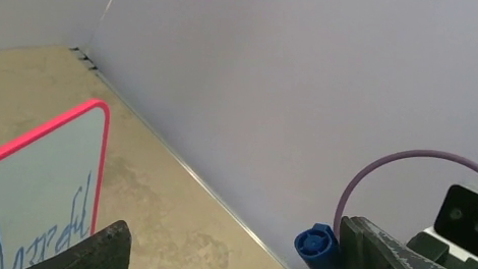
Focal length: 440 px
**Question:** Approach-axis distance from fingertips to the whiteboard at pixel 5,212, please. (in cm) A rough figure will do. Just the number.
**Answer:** 7

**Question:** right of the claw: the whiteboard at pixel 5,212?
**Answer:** No

